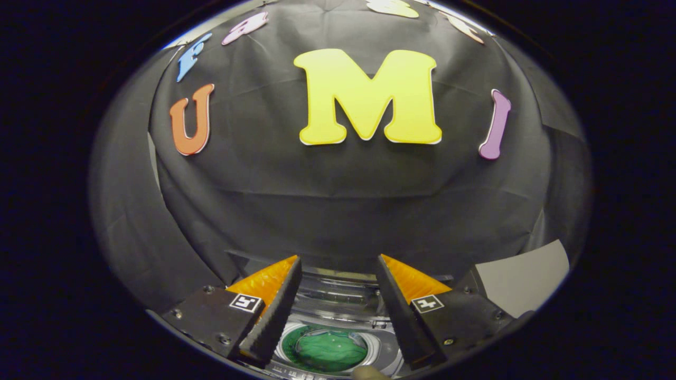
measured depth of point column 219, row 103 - 0.36 m
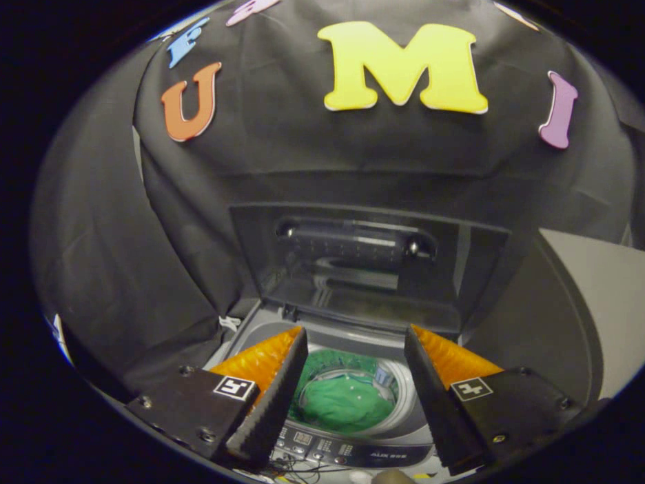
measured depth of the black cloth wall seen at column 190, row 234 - 0.80 m
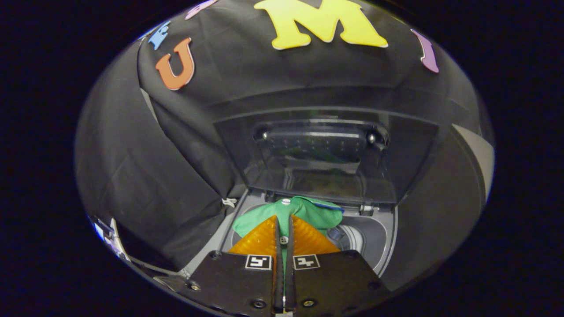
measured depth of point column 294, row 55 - 0.33 m
